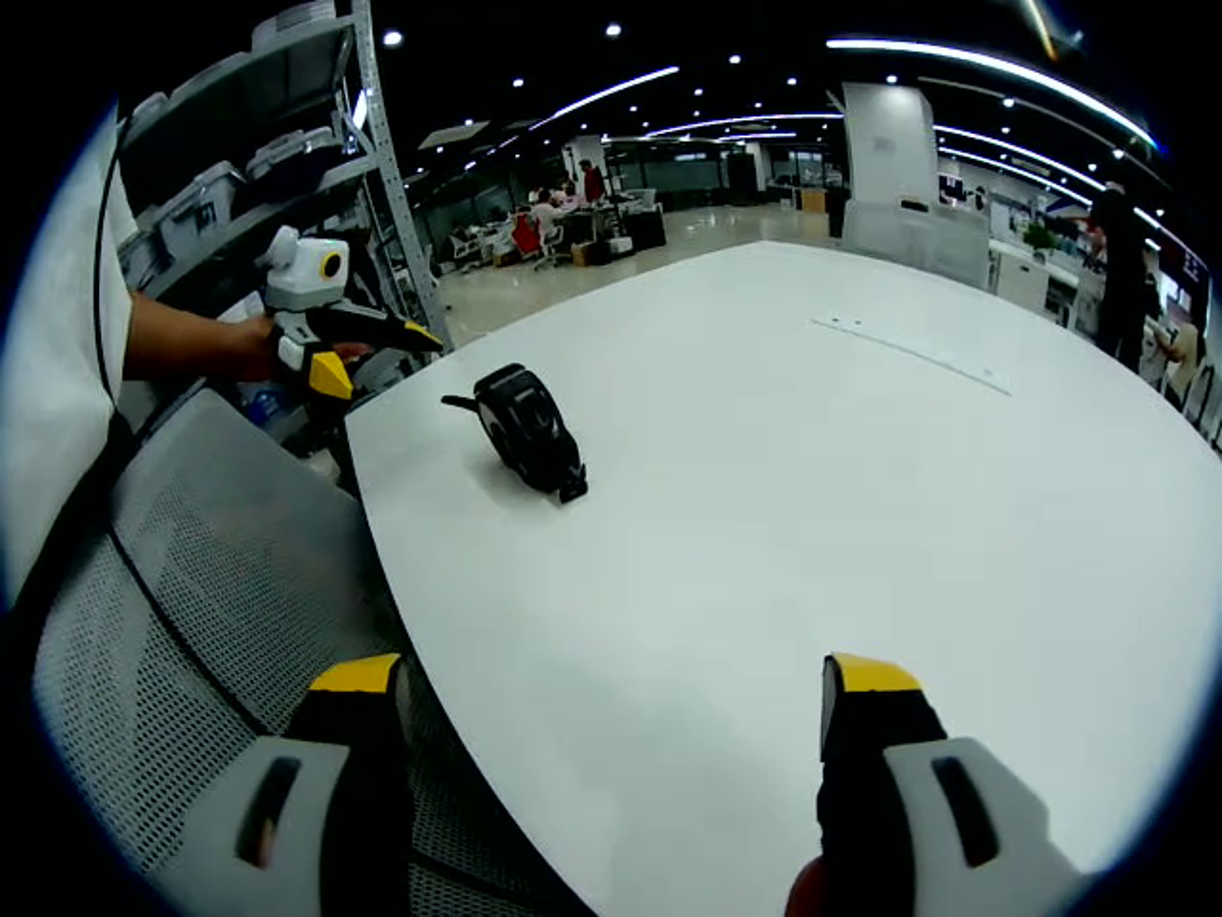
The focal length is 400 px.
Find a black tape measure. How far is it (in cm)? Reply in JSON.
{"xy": [520, 415], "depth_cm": 27.0}
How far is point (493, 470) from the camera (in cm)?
34.2
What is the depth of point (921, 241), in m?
0.71
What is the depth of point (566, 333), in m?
0.57
